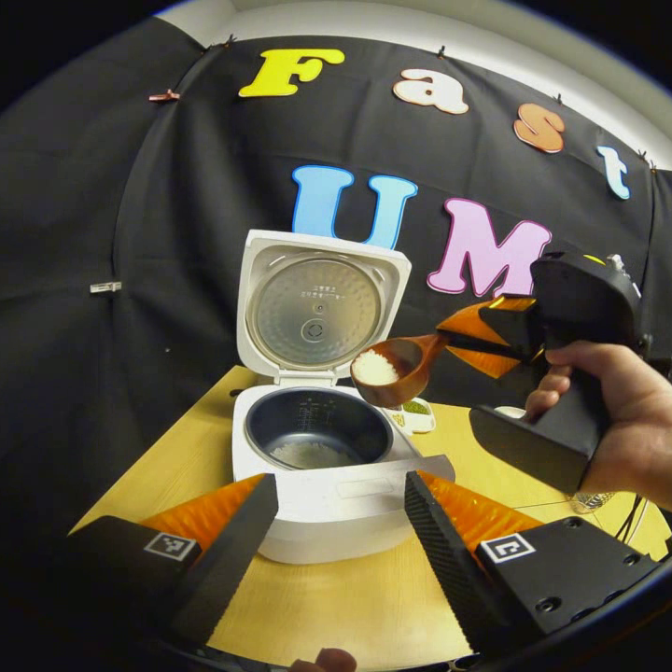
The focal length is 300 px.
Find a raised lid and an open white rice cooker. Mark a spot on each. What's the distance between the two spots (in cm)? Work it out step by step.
Raised lid: pixel (317, 308), depth ≈ 44.0 cm
Open white rice cooker: pixel (324, 447), depth ≈ 50.6 cm
Offset across the image ≈ 27.0 cm
Depth offset = 50.6 - 44.0 = 6.6 cm
Distance = sqrt(offset across the image^2 + depth offset^2) = sqrt(27.0^2 + 6.6^2) = 27.8 cm
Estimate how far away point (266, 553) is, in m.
0.255
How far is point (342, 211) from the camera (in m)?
0.704
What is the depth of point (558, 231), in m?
0.672
